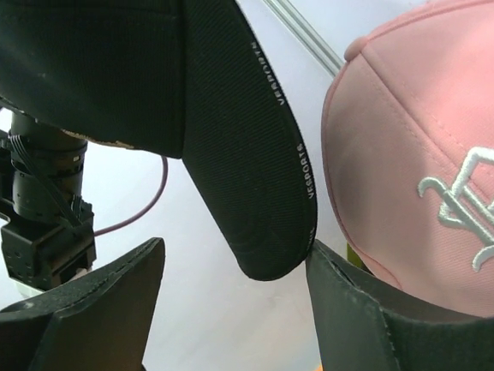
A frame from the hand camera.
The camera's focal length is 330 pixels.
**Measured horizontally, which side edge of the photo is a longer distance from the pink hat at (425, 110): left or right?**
left

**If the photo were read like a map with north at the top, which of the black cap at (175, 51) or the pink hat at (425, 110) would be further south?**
the pink hat

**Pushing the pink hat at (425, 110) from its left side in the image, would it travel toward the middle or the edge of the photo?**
the edge

